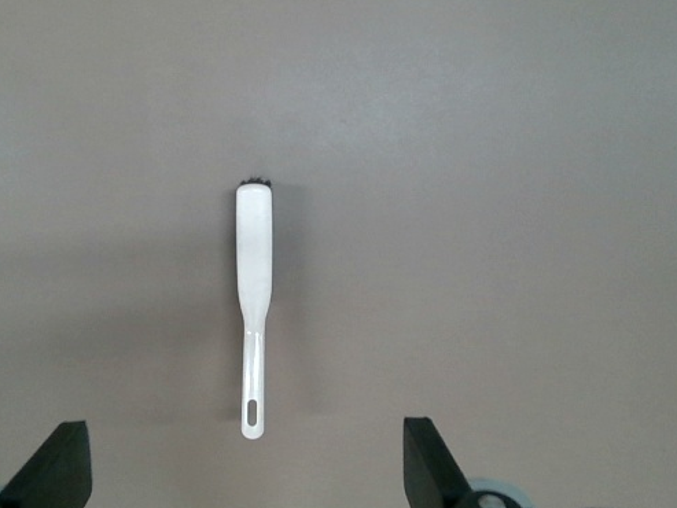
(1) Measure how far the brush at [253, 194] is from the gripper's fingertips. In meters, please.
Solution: 0.425 m in a straight line.
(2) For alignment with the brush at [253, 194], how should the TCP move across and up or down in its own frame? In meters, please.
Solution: Move the gripper 0.016 m left and 0.055 m up.
